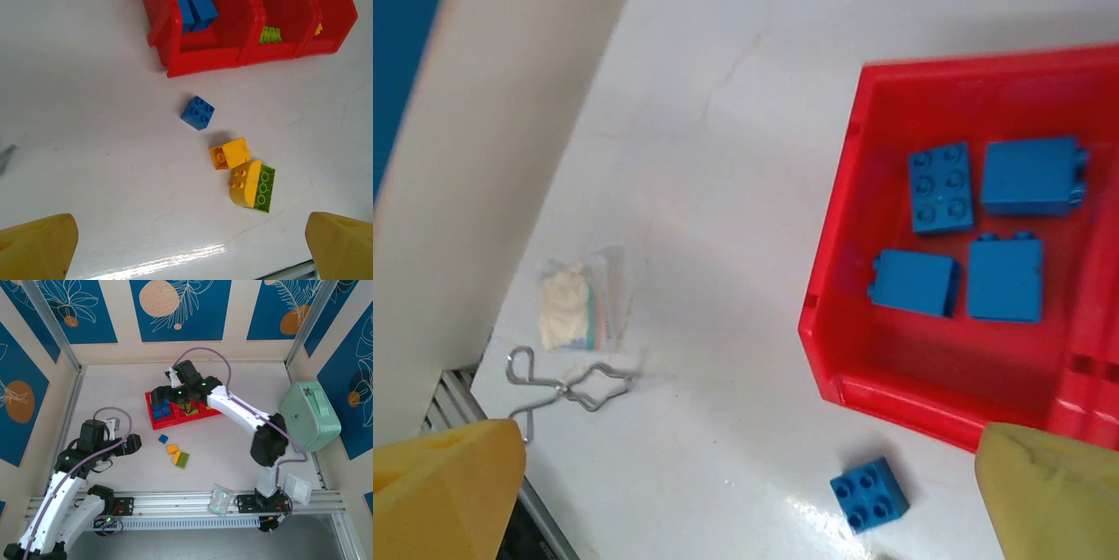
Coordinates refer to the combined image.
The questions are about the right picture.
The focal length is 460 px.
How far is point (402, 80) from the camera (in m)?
0.445
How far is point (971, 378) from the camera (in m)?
0.252
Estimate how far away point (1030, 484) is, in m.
0.078
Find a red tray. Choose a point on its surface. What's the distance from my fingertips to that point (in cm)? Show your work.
Where the fingertips would meet: pixel (750, 444), depth ≈ 9.4 cm
Red tray: pixel (834, 268), depth ≈ 23.3 cm
Forward = object depth - fingertip depth = 23.3 - 9.4 = 13.9 cm
Right of the fingertips ≈ 4.4 cm
Down from the fingertips ≈ -3.9 cm
Straight-line distance = √(forward² + right² + down²) = √(13.9² + 4.4² + (-3.9)²) = 15.1 cm
